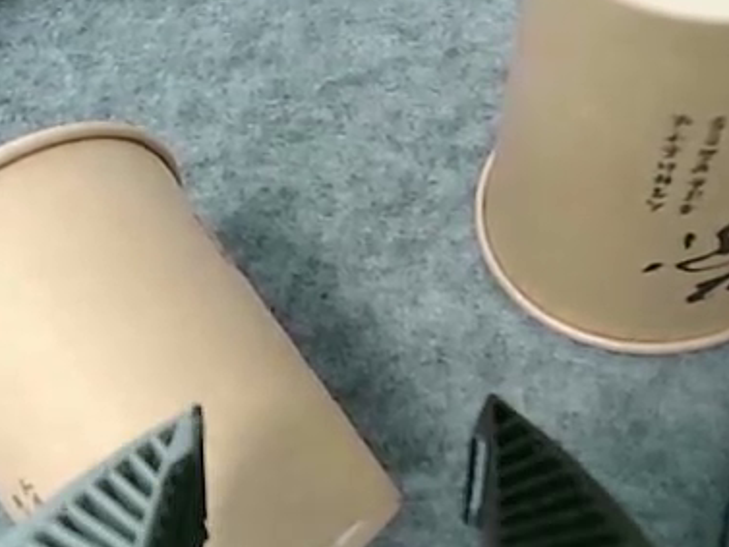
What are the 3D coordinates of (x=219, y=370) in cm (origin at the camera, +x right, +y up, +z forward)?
(-2.5, -1.7, 14.8)

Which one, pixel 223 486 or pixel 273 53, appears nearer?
pixel 223 486

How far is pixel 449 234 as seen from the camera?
0.722 ft

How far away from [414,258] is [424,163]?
2.8 cm

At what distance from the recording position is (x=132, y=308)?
149 millimetres

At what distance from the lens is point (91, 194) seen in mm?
158

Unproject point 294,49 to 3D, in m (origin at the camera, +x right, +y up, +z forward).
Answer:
(-0.021, 0.066, 0.257)

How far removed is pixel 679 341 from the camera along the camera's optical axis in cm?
19.6

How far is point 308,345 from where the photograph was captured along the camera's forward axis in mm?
211

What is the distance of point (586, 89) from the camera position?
0.147 meters

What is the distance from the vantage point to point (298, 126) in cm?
24.3

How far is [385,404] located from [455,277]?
3.6cm

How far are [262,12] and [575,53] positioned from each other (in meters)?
0.145

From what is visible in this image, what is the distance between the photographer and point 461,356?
205 millimetres

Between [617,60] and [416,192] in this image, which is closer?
[617,60]

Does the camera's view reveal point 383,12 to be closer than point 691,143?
No

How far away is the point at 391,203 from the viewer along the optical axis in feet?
0.745

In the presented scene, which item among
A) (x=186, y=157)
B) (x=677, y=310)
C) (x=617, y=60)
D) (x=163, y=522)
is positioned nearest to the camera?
(x=163, y=522)

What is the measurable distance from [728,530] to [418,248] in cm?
9.1

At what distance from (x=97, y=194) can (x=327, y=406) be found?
5.8cm

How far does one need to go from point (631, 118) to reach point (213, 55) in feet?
0.496

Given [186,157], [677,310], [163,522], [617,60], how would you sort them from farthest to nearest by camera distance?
[186,157]
[677,310]
[617,60]
[163,522]

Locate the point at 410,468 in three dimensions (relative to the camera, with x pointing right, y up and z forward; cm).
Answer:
(1.0, -4.3, 19.4)
